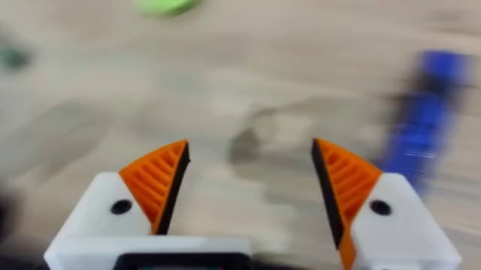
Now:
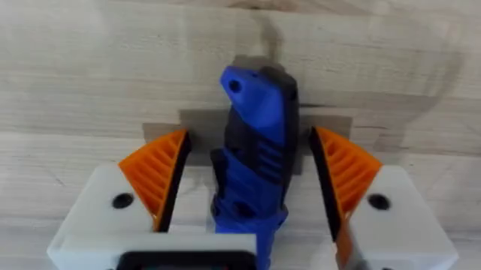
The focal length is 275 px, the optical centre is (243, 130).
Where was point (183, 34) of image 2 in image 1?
[368, 34]
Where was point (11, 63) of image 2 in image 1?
[279, 41]
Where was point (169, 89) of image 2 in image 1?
[354, 62]
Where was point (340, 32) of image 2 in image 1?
[446, 40]
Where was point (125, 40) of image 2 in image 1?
[339, 35]
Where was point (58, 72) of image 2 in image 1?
[300, 47]
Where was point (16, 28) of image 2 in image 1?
[289, 25]
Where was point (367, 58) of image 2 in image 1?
[461, 54]
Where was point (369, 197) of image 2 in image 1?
on the gripper
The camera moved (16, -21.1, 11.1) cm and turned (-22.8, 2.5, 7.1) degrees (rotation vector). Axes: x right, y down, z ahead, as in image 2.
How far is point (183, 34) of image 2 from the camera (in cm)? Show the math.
Same point in image 1: (368, 34)
Lens distortion: small
Without the rotation = (368, 34) rotated by (22.8, -2.5, -7.1) degrees = (363, -134)
Disparity in x = 363 - 183 = 180 px
Pixels from centre = 363 - 243 = 120 px
Depth = (focal length · move right - pixels from centre · move ahead) / disparity = (275 · 16 - 120 · 11.1) / 180 = (4400 - 1332) / 180 = 3068 / 180 = 17.0 cm
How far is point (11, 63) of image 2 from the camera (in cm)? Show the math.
Same point in image 1: (279, 41)
Lens distortion: small
Without the rotation = (279, 41) rotated by (22.8, -2.5, -7.1) degrees = (252, -110)
Disparity in x = 252 - 11 = 241 px
Pixels from centre = 252 - 243 = 9 px
Depth = (focal length · move right - pixels from centre · move ahead) / disparity = (275 · 16 - 9 · 11.1) / 241 = (4400 - 99.9) / 241 = 4300.1 / 241 = 17.8 cm
